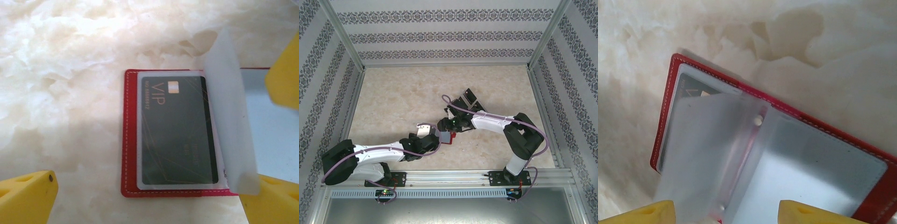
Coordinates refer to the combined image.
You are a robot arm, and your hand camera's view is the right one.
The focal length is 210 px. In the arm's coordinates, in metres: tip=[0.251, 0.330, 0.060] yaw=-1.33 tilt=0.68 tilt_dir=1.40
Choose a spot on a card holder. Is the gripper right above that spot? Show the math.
Card holder: at (669, 91)
Where the gripper would land: (771, 176)
Offset right in the image ≈ -0.090 m
Offset up in the image ≈ 0.051 m
Image right, in the arm's axes = (cos(yaw), sin(yaw)) = (cos(-1.33), sin(-1.33)) = (0.238, -0.971)
Image up, in the arm's axes = (-sin(yaw), cos(yaw)) = (0.971, 0.238)
Move = offset right × image right + offset up × image up = -0.090 × (0.238, -0.971) + 0.051 × (0.971, 0.238) = (0.028, 0.100) m
New position = tip + move = (0.251, 0.330) + (0.028, 0.100) = (0.279, 0.430) m
Length of the move = √(0.028² + 0.100²) = 0.104 m
Lined up (within 0.02 m)? 0.104 ≥ 0.02, so no
